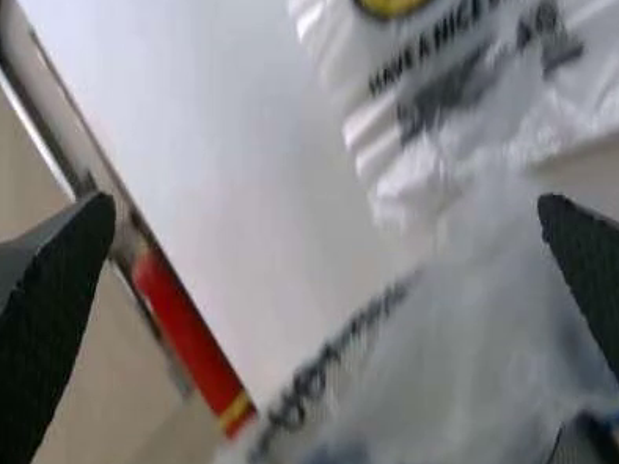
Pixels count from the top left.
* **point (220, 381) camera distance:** 1147 mm
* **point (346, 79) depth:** 556 mm
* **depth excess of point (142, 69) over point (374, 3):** 341 mm
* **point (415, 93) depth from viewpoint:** 518 mm
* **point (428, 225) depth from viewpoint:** 579 mm
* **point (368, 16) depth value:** 510 mm
